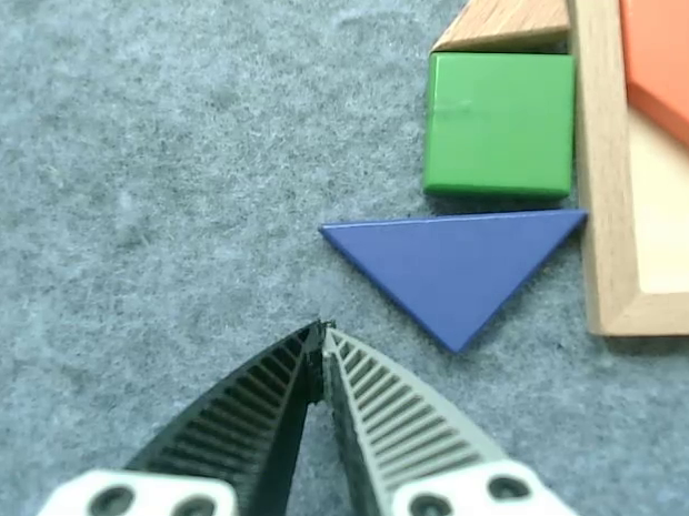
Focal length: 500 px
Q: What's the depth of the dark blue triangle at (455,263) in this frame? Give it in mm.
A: 116
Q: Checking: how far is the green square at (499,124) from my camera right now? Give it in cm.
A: 11.7
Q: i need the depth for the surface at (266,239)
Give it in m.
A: 0.130
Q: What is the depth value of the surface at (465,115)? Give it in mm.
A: 118
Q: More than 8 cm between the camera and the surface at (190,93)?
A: Yes.
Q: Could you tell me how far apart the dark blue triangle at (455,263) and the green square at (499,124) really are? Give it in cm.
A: 3.4
